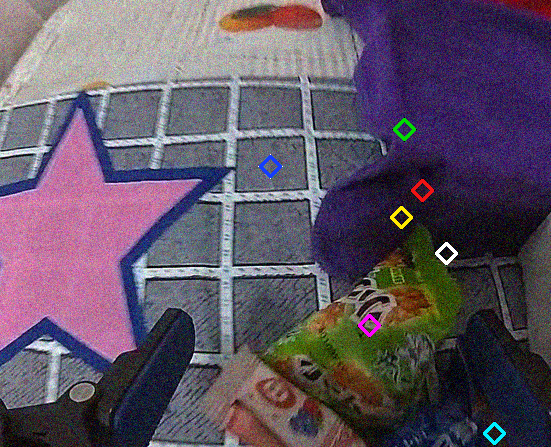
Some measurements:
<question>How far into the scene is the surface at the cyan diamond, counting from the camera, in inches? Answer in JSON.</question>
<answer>{"answer_in": 4.2}</answer>
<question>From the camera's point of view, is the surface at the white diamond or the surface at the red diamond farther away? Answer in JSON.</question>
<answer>{"answer": "surface at the white diamond"}</answer>
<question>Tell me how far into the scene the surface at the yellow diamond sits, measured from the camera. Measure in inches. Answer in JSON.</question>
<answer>{"answer_in": 5.7}</answer>
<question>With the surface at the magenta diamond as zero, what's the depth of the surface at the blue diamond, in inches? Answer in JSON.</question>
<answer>{"answer_in": 3.4}</answer>
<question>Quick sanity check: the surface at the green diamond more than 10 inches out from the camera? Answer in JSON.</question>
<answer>{"answer": false}</answer>
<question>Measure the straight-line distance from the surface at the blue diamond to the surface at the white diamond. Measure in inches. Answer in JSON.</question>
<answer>{"answer_in": 3.9}</answer>
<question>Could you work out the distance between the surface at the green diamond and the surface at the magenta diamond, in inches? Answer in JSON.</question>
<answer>{"answer_in": 3.6}</answer>
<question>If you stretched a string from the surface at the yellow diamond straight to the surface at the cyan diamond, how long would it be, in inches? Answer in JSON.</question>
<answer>{"answer_in": 3.7}</answer>
